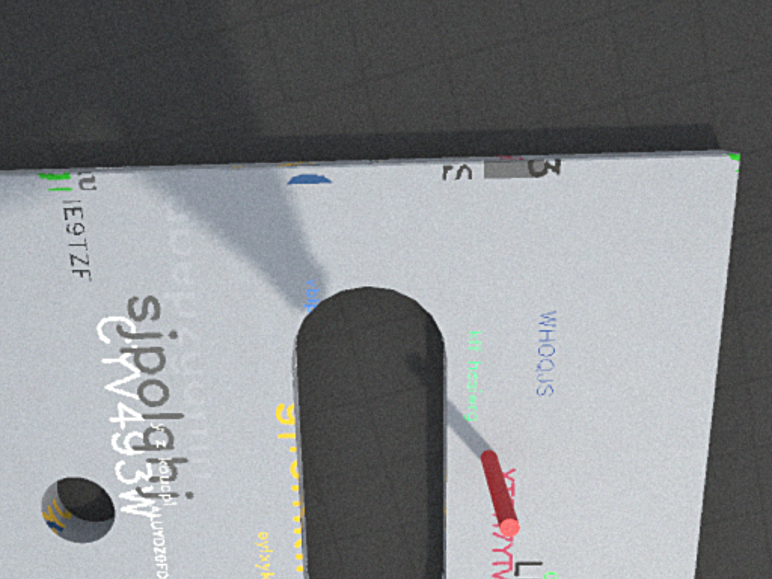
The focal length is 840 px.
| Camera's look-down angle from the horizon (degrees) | 77 |
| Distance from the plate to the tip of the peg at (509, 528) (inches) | 1.4 |
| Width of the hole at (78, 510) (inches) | 0.8 |
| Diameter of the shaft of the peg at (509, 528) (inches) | 0.2 |
